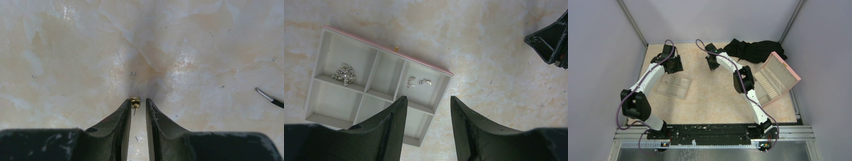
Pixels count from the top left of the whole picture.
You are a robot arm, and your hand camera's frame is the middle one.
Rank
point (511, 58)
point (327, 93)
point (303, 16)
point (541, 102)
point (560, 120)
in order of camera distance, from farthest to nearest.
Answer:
point (560, 120) → point (541, 102) → point (511, 58) → point (327, 93) → point (303, 16)

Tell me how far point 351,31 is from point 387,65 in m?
0.08

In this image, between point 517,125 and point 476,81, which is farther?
point 517,125

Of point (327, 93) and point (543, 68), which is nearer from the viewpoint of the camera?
point (327, 93)

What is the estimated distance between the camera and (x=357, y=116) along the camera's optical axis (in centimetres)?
25.9

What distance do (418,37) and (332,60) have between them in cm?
15.4

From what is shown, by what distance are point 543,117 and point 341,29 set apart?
482 mm

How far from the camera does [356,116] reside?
25.8 centimetres

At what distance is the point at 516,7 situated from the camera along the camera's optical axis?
273 mm

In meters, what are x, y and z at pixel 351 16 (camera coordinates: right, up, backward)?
(-0.127, 0.106, -0.238)

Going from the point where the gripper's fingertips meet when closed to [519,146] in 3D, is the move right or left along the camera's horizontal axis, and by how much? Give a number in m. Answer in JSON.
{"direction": "right", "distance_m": 0.027}

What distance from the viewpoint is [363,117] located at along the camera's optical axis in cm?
28.4

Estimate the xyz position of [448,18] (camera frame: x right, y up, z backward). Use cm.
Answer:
(3.6, 11.2, -26.1)

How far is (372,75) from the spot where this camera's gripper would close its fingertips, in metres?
0.14

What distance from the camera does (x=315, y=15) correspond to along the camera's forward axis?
0.755 feet

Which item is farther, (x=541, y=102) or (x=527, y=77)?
(x=541, y=102)

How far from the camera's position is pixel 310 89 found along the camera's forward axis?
0.762 ft

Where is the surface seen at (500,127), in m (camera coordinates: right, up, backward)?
(0.036, -0.024, -0.071)

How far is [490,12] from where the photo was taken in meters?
0.27

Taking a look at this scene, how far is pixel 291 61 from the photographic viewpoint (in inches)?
9.55

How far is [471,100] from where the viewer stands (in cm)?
31.3

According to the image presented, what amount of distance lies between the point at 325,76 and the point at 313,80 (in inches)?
0.94

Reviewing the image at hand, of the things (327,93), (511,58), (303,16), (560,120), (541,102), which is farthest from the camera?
(560,120)

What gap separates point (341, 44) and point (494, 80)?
0.30 m

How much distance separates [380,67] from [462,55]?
15.8 centimetres

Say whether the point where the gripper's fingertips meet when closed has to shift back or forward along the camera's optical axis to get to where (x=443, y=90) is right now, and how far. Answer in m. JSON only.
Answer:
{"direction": "forward", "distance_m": 0.123}

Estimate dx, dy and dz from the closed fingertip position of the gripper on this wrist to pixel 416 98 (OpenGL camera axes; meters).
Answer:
(-0.024, -0.017, -0.140)
